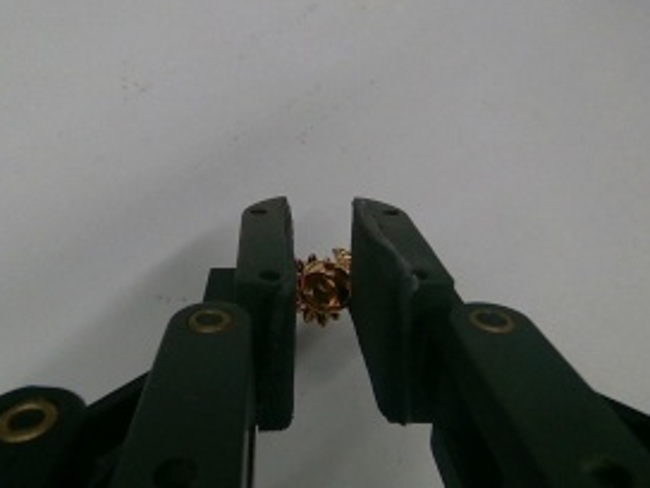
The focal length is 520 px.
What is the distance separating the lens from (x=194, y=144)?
13.8 cm

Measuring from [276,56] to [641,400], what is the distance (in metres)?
0.14

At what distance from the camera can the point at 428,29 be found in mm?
171

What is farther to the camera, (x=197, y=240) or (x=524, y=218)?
(x=524, y=218)

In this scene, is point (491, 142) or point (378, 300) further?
point (491, 142)

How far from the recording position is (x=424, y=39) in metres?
0.17

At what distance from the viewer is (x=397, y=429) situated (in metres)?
0.12

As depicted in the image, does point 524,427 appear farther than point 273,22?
No

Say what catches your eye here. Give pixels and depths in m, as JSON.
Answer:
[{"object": "small gold flower-shaped trinket", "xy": [323, 285], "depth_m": 0.104}, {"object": "white counter", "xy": [17, 132], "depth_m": 0.130}]

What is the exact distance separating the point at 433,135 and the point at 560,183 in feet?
0.13

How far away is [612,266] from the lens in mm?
149

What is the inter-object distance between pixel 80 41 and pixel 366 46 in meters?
0.09

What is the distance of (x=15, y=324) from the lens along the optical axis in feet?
0.37

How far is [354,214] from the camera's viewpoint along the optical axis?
4.11 inches

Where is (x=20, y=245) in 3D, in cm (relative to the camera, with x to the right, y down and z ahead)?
(-7.3, 0.0, 11.9)

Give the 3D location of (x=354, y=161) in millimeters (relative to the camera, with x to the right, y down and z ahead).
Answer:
(8, -23, 145)

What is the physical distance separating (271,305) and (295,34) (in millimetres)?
110

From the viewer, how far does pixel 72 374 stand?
0.11m
